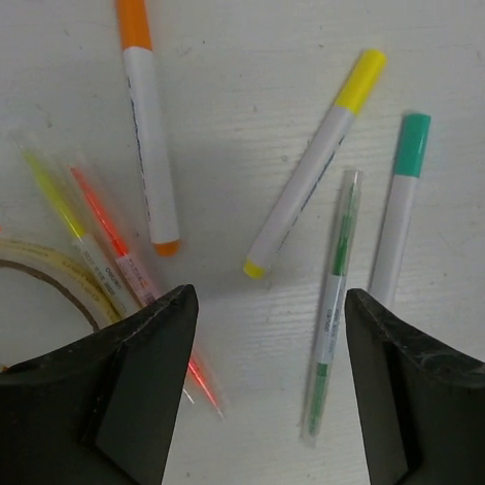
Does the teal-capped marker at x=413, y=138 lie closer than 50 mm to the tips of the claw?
No.

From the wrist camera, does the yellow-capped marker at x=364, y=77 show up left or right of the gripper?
Right.

